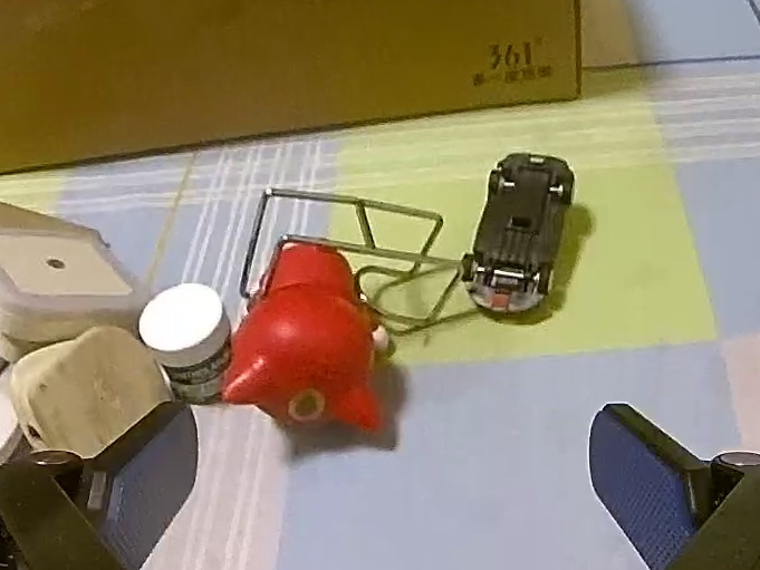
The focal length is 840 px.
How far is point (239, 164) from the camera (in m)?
0.392
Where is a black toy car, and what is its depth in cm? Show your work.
Location: (520, 229)
Edge pixels: (477, 224), (560, 245)
Size in pixels = √((560 - 477)² + (245 - 224)²) = 86 px
True size ≈ 3.2 cm
Depth = focal length × true size / size in pixels = 840 × 3.2 / 86 = 31.3 cm
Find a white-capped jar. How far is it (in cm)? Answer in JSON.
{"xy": [185, 335], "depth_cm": 27.5}
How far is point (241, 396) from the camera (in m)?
0.251
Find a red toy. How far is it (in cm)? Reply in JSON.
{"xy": [308, 340], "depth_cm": 25.5}
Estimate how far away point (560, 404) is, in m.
0.269
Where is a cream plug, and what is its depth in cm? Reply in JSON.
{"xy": [90, 390], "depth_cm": 25.9}
